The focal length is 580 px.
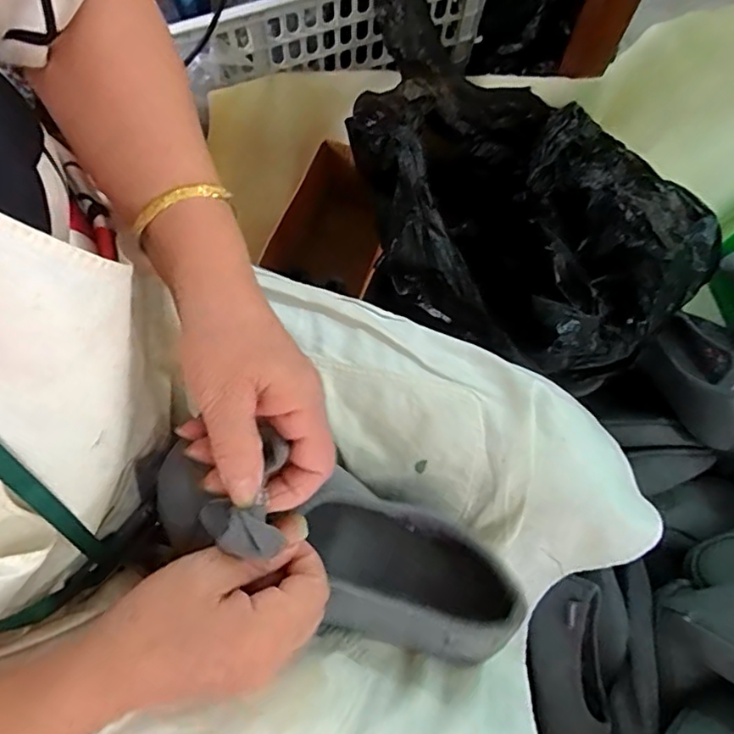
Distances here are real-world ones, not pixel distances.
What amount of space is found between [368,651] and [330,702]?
3.7 centimetres

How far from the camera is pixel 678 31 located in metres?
0.870

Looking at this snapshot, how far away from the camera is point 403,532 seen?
38.7cm

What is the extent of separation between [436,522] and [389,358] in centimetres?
11.3

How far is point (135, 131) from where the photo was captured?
0.306 metres

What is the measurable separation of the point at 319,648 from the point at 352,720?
1.69 inches

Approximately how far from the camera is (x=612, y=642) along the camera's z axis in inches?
24.18

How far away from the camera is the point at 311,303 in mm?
415

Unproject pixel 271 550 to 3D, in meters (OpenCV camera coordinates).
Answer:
(-0.047, 0.091, 0.287)

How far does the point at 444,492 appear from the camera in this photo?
383 millimetres

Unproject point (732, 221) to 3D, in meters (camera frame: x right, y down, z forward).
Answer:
(0.588, -0.234, 0.925)

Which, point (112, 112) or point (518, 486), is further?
point (518, 486)

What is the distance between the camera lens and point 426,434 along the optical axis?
1.249ft

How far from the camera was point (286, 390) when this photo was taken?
11.37 inches

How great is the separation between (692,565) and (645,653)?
4.19 inches

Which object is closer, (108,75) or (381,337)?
(108,75)

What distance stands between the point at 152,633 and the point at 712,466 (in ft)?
2.101

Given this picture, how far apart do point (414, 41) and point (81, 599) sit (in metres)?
0.756

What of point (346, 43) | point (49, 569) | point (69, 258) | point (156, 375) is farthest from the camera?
point (346, 43)

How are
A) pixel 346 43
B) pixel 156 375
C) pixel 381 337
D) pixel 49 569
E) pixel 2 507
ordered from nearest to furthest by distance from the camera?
pixel 2 507 → pixel 49 569 → pixel 156 375 → pixel 381 337 → pixel 346 43

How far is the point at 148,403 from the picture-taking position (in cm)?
35.5

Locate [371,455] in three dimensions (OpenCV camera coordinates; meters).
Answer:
(0.003, 0.059, 0.386)

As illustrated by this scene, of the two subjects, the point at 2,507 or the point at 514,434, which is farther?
the point at 514,434
